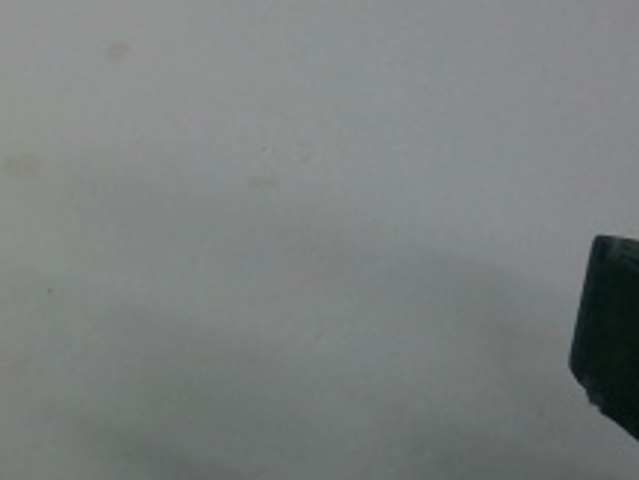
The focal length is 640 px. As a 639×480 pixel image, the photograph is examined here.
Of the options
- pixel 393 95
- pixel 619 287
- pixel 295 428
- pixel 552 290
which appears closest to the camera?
pixel 619 287

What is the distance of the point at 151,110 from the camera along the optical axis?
0.159 meters

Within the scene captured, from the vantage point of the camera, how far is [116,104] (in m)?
0.159

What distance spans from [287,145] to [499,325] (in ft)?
0.203

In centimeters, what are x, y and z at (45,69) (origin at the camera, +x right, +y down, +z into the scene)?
(-7.5, -4.7, 16.4)

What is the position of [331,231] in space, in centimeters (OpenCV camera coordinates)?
(0.2, -0.2, 14.6)

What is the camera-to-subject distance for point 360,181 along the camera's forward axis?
0.154 meters

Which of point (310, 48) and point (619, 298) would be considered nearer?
point (619, 298)

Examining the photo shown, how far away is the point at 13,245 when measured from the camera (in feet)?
0.445

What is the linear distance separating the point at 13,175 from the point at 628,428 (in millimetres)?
131

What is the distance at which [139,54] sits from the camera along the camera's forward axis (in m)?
0.169

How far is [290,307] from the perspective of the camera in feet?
0.445

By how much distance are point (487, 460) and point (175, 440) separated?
5.7 centimetres

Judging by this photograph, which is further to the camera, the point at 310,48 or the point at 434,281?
the point at 310,48

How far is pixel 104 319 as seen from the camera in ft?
0.425

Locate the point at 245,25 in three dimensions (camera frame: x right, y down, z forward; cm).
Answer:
(-2.1, -6.1, 17.8)

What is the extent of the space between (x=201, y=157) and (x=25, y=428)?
73mm

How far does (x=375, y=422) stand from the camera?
12.6cm

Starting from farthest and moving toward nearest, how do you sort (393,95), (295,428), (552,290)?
(393,95) → (552,290) → (295,428)

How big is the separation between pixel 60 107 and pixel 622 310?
0.132 m

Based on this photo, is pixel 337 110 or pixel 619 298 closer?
pixel 619 298

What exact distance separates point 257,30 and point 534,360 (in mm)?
109

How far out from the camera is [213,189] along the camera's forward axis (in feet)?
0.488
